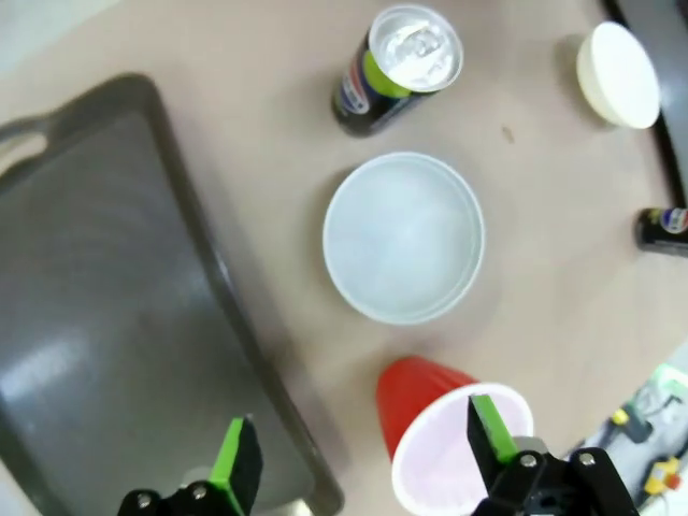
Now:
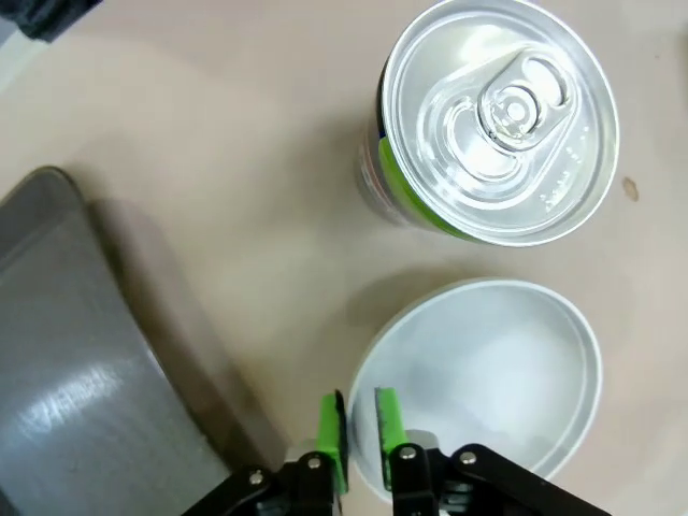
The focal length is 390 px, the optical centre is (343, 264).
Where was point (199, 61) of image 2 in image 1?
[239, 30]
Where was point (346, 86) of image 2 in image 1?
[329, 56]
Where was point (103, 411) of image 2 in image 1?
[128, 265]
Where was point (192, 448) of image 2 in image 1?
[199, 292]
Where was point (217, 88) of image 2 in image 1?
[250, 47]
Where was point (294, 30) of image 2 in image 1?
[300, 20]
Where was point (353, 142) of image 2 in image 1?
[331, 88]
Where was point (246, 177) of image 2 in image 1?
[264, 101]
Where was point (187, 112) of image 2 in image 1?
[229, 59]
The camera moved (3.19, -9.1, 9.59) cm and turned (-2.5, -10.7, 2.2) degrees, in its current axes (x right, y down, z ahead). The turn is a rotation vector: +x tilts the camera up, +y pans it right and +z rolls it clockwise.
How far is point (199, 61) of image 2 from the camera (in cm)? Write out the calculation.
In image 1: (239, 30)
Lens distortion: too large to triangulate
Estimated depth ≈ 16.5 cm
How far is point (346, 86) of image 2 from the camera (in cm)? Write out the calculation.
In image 1: (329, 56)
Lens distortion: too large to triangulate
Estimated depth ≈ 16.9 cm
